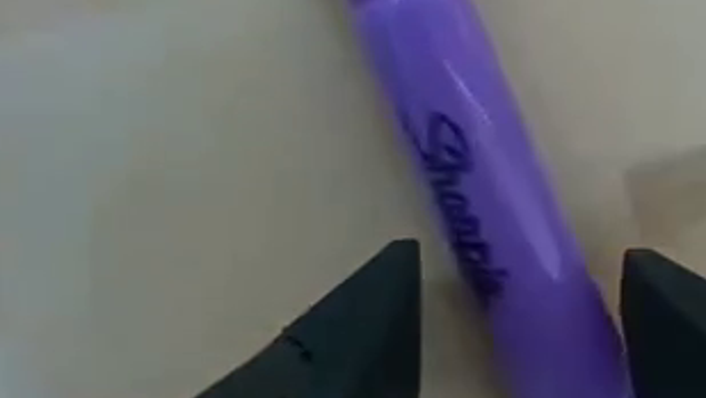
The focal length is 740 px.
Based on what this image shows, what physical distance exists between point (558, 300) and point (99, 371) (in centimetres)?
6.8

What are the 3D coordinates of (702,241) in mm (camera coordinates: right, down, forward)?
(55, 7, 111)

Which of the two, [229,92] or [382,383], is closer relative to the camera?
[382,383]

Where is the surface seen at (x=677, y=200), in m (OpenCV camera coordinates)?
(0.051, 0.000, 0.111)

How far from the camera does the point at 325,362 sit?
0.072m

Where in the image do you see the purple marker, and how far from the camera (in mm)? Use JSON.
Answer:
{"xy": [453, 220], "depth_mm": 100}

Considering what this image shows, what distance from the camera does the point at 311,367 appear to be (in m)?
0.071

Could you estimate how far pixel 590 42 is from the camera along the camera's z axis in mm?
109

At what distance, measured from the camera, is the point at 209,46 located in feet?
0.367

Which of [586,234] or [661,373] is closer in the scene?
[661,373]

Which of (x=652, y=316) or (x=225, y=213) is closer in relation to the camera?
(x=652, y=316)

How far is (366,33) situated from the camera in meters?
0.099

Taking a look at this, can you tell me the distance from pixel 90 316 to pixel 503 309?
6.0 centimetres

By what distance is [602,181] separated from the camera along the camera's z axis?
0.111m

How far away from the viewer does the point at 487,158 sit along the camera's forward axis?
0.313 feet

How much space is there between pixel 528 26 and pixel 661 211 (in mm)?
36

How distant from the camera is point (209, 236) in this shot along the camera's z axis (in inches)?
4.49

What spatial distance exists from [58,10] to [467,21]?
0.196 feet
